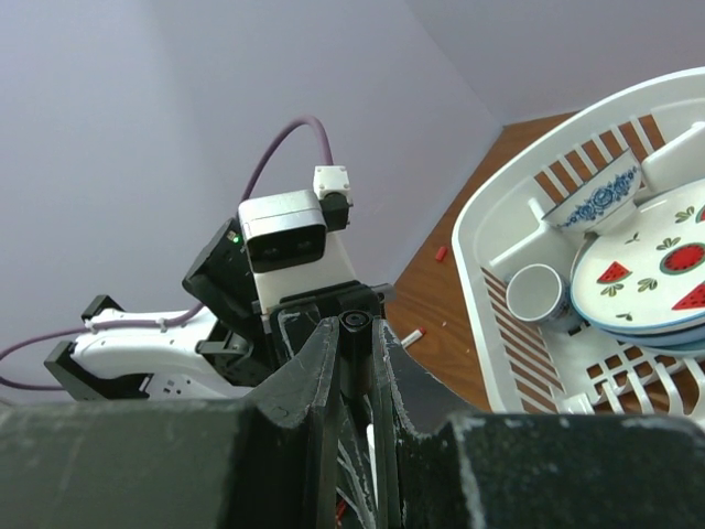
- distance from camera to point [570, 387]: 0.477 meters.
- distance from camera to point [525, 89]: 0.869 meters.
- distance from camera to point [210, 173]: 0.790 meters.
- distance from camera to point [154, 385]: 0.522 meters.
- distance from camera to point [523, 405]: 0.383 meters.
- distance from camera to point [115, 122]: 0.716 meters.
